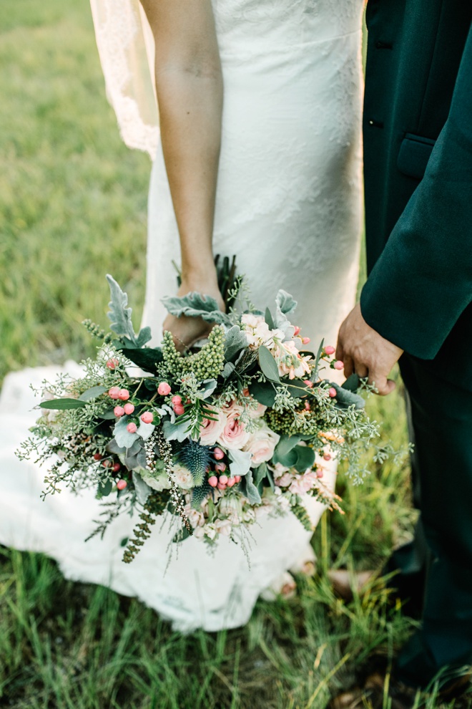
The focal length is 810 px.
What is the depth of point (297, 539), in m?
1.406
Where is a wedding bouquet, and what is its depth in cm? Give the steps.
Position in the image: (202, 422)
Endpoints: (25, 442), (362, 410)
Apparent size = sqrt((362 - 25)**2 + (442 - 410)**2) = 339 px
Physical size ~ 39.8 cm
Distance from the camera = focal length * physical size / apparent size = 810 * 39.8 / 339 = 95.1 cm
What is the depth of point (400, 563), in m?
1.405
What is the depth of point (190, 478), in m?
0.922
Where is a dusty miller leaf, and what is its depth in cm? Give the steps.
Position in the image: (196, 308)
Endpoints: (161, 298), (230, 320)
Apparent size = sqrt((230 - 161)**2 + (320 - 298)**2) = 72 px
Physical size ~ 9.3 cm
Distance from the camera = focal length * physical size / apparent size = 810 * 9.3 / 72 = 104.6 cm
